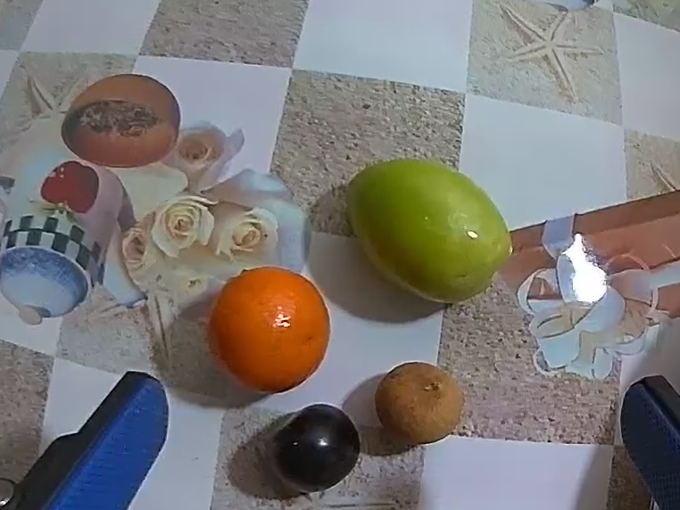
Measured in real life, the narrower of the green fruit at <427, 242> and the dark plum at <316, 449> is the dark plum.
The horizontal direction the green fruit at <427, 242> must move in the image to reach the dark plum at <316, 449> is left.
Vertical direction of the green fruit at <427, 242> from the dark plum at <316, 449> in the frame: up
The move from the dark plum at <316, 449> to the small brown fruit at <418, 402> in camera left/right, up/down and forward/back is 3 cm right, 1 cm up and 1 cm forward.
